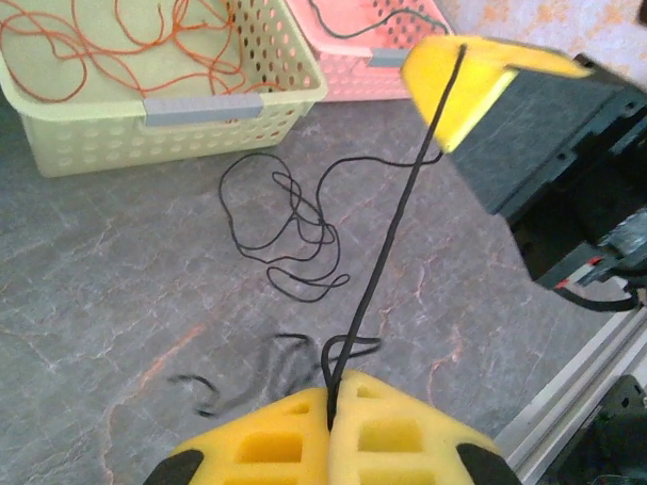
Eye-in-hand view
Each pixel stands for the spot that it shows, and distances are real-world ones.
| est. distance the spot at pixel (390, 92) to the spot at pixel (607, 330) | 38.8 cm. |
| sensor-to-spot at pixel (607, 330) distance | 50.4 cm. |
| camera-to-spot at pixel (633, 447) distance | 36.5 cm. |
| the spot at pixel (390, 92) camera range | 47.1 cm. |
